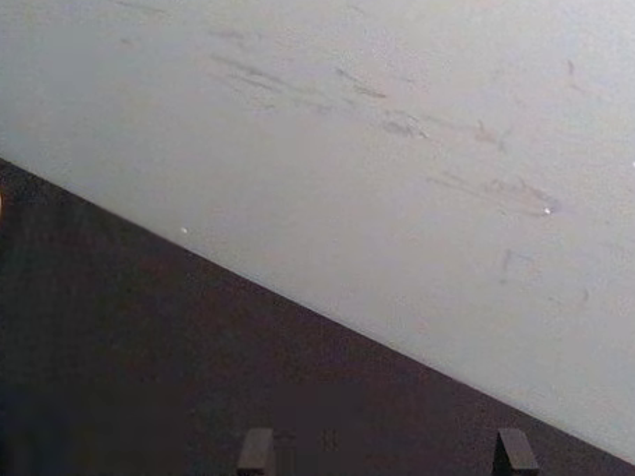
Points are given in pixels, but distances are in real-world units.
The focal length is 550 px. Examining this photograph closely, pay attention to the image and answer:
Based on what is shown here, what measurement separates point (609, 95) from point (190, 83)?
305 millimetres

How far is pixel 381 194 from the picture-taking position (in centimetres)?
42.1

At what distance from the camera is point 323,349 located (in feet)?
1.34

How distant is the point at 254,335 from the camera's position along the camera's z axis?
401 millimetres

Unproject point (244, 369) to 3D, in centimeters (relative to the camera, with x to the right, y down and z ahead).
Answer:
(-4.8, 8.9, 37.0)

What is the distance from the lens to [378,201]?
16.68 inches

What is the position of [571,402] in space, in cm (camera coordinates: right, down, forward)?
(20.8, 13.5, 42.7)

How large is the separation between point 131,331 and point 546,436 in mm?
313

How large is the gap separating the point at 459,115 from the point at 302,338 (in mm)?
198

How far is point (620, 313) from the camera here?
391 mm

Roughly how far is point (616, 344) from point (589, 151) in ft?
0.50

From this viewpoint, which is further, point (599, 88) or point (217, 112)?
point (217, 112)

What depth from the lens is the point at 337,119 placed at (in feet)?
1.36

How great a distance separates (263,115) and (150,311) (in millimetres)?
169

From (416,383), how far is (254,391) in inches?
5.01

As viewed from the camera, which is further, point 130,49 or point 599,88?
point 130,49

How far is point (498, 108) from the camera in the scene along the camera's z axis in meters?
0.37

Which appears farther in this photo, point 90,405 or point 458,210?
point 458,210

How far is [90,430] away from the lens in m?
0.30

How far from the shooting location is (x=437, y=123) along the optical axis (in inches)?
15.35

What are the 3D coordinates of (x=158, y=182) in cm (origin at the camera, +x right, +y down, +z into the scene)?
(-13.5, -4.7, 48.5)
